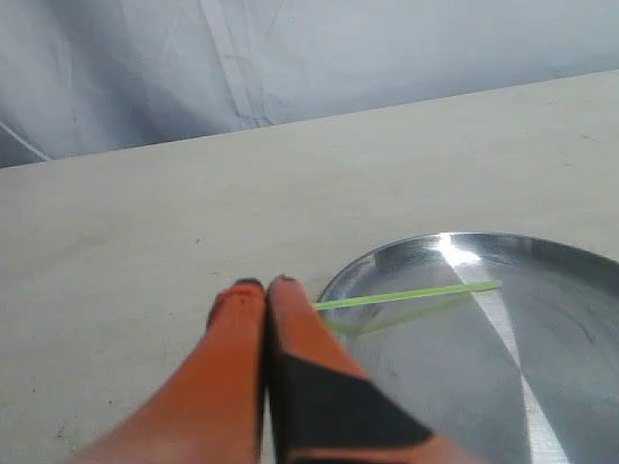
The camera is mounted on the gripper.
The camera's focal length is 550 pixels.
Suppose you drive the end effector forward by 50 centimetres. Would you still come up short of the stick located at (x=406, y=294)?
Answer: no
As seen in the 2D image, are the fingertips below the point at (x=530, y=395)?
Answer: no
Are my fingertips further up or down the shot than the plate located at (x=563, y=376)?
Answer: up
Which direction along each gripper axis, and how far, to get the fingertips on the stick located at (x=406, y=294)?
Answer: right: 10.5 centimetres; down: 15.1 centimetres; forward: 24.0 centimetres
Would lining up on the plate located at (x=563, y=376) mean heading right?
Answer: yes
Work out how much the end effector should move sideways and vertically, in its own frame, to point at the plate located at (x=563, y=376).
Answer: right: 17.9 centimetres; down: 15.9 centimetres
